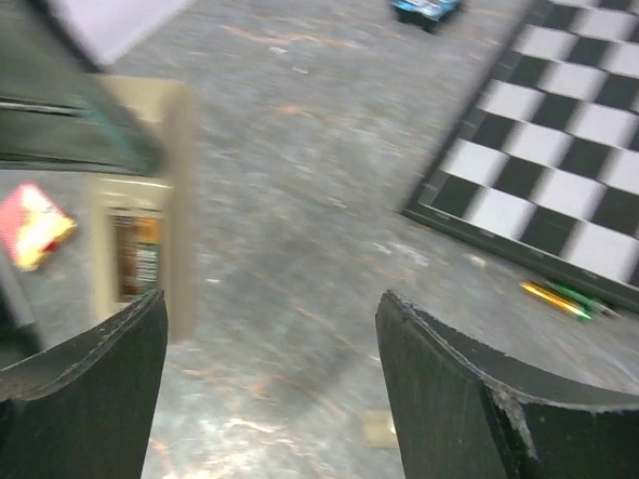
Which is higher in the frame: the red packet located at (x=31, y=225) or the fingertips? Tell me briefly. The red packet located at (x=31, y=225) is higher in the frame.
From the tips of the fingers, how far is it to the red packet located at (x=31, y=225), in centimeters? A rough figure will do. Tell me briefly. Measured at the fingertips, my distance to the red packet located at (x=31, y=225) is 42 cm.
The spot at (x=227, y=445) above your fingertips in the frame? No.
